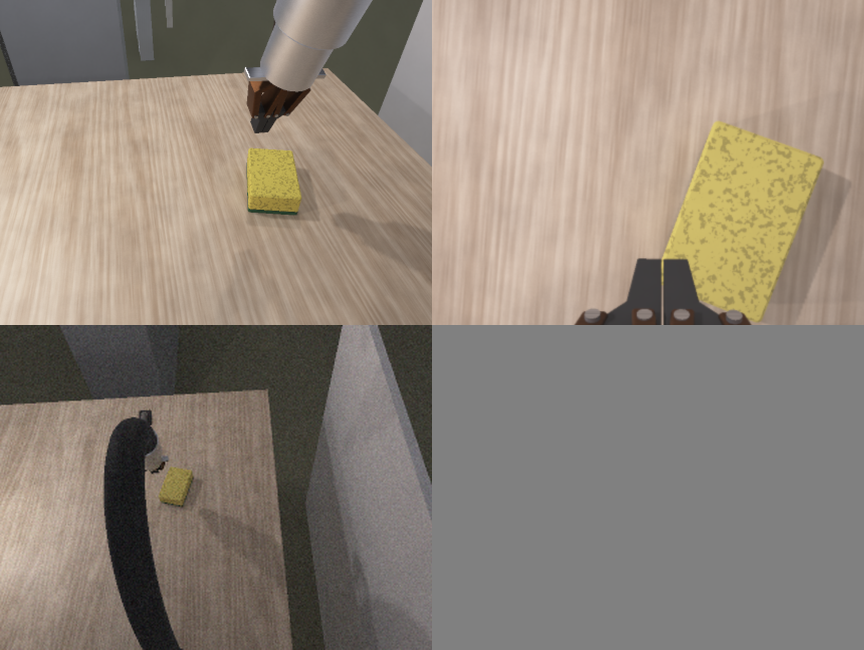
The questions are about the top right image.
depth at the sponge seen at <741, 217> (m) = 0.235
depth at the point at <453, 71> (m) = 0.297
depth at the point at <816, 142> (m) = 0.267
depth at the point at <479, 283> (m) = 0.288
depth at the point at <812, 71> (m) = 0.269
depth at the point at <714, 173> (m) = 0.238
